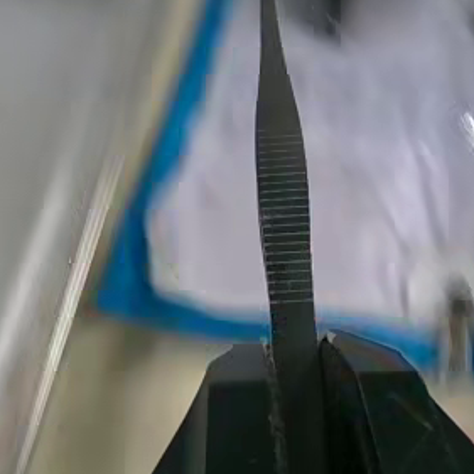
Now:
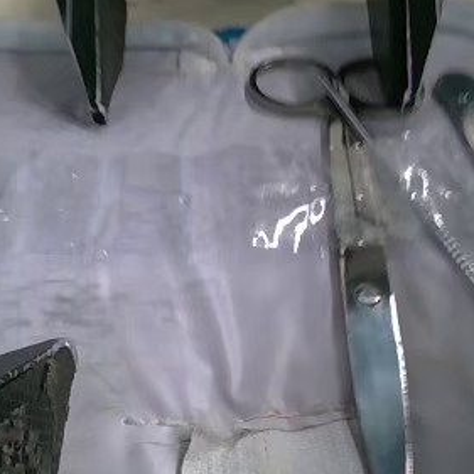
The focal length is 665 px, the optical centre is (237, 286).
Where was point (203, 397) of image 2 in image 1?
[424, 235]
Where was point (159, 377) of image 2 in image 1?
[398, 219]
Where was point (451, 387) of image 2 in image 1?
out of view
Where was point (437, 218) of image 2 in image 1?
out of view
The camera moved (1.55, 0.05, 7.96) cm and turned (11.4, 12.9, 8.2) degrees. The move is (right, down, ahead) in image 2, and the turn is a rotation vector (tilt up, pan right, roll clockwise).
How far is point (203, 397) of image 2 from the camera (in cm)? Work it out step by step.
In image 1: (424, 235)
Lens distortion: small
Corrected for the turn = (424, 235) rotated by (-11.4, -12.9, -8.2) degrees = (270, 353)
Disparity in x = 270 - 203 = 67 px
Pixels from centre = 270 - 237 = 33 px
Depth = (focal length × move right - pixels from centre × move ahead) / disparity = (665 × 1.55 - 33 × 7.96) / 67 = (1030.75 - 262.68) / 67 = 768.07 / 67 = 11.5 cm
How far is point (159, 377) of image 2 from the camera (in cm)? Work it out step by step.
In image 1: (398, 219)
Lens distortion: small
Corrected for the turn = (398, 219) rotated by (-11.4, -12.9, -8.2) degrees = (244, 341)
Disparity in x = 244 - 159 = 85 px
Pixels from centre = 244 - 237 = 7 px
Depth = (focal length × move right - pixels from centre × move ahead) / disparity = (665 × 1.55 - 7 × 7.96) / 85 = (1030.75 - 55.72) / 85 = 975.03 / 85 = 11.5 cm
